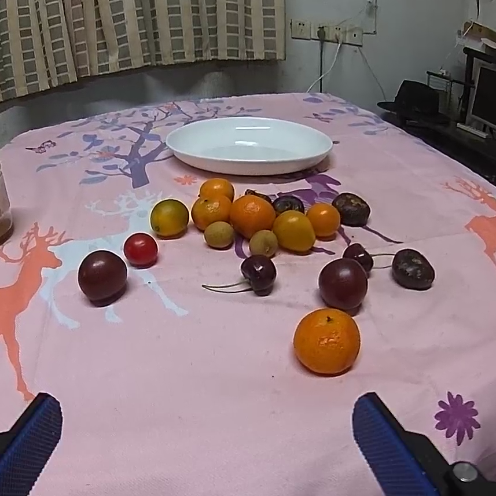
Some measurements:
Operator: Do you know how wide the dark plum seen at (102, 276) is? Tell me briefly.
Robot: I'd put it at 1.6 inches.
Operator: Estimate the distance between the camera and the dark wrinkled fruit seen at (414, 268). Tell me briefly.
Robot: Estimated at 10.7 inches.
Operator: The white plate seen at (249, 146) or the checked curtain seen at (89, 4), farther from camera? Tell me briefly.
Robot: That's the checked curtain.
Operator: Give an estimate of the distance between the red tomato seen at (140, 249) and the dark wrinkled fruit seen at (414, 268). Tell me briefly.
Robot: I'd say 9.6 inches.
